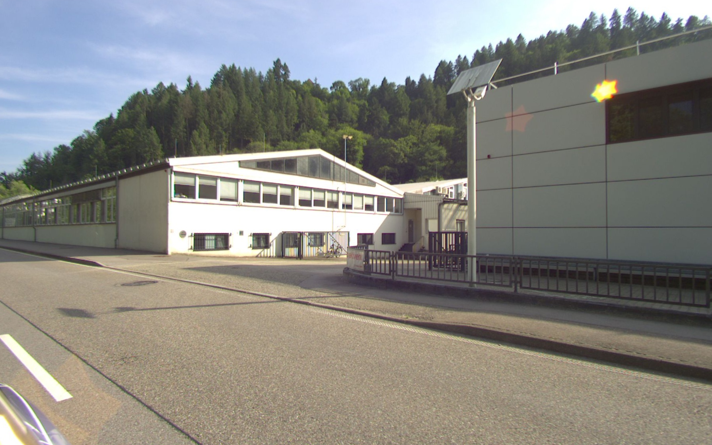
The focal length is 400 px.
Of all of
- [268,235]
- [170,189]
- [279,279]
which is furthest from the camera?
[268,235]

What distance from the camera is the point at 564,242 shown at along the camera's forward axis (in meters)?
13.8

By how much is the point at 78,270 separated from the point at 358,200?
18881 millimetres

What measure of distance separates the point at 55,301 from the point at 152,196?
41.9ft

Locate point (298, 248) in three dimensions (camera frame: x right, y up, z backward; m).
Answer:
(-3.60, -1.54, -24.55)

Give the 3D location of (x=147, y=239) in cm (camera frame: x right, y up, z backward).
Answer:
(-1051, -82, -1984)

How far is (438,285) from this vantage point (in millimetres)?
10468

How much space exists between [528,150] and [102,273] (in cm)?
1516

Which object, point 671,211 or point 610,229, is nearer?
point 671,211

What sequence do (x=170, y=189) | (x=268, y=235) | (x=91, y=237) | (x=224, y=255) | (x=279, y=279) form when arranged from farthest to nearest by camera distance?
(x=91, y=237)
(x=268, y=235)
(x=224, y=255)
(x=170, y=189)
(x=279, y=279)

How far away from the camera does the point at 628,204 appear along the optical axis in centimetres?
1266

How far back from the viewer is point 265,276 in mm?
10778

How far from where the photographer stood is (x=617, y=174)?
12.9m

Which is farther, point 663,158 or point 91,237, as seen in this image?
point 91,237

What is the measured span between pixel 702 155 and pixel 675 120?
124 cm

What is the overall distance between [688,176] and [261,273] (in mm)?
12892

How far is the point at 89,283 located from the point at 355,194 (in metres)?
20.1

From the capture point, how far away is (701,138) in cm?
1158

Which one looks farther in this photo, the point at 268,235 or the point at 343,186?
the point at 343,186

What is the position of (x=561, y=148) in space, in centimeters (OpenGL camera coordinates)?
(712, 250, -1391)

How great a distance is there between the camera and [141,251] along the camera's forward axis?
20.4 metres

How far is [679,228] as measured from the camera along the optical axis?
38.9 feet

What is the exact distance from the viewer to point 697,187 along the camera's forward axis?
38.1 ft
